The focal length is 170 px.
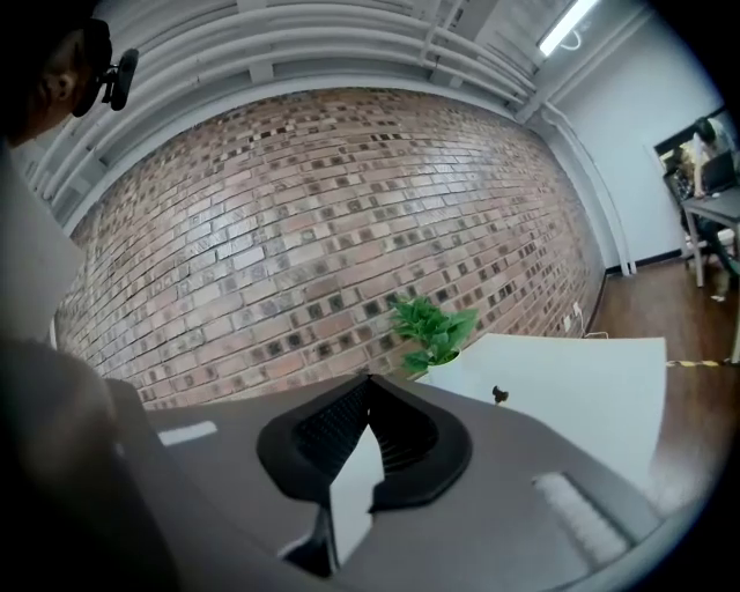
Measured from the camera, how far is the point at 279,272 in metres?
0.507

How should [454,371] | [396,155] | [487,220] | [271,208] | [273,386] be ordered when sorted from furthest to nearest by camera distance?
[487,220], [396,155], [271,208], [273,386], [454,371]

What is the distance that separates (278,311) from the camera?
0.491 metres

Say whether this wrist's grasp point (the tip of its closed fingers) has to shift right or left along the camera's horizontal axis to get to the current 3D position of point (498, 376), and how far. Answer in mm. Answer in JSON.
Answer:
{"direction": "right", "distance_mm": 342}

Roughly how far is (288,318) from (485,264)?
80.2cm

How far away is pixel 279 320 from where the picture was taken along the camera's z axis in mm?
489

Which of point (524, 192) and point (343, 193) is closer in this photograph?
point (343, 193)

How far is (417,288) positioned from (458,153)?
86.1 cm

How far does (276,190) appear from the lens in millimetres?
539

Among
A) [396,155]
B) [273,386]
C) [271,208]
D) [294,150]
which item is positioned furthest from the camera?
[396,155]

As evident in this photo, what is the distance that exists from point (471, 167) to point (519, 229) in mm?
451

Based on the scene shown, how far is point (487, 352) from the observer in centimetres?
51.3

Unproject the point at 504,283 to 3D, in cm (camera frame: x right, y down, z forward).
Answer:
(61.7, -3.2, 70.2)

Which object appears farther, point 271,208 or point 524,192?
point 524,192

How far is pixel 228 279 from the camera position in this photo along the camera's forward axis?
0.467 metres

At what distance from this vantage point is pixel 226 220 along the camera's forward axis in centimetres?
48.5

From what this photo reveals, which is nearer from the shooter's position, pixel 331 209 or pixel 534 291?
pixel 331 209

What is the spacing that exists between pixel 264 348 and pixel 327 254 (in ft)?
1.169

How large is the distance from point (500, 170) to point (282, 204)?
50.78 inches

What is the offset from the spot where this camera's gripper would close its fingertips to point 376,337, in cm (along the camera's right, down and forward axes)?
(1.8, 9.6, 44.0)

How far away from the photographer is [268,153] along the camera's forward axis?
55.0 cm

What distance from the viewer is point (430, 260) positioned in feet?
2.055

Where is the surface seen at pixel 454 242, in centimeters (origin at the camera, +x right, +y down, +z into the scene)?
(33.8, -20.0, 66.5)

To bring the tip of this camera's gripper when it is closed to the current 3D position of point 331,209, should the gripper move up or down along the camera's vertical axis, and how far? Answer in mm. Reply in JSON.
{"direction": "up", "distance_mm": 338}

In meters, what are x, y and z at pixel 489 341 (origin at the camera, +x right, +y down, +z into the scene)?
(0.438, 0.192, 0.568)

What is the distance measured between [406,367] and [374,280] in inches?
11.24

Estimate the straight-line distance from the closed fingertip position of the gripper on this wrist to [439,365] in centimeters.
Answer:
37.0
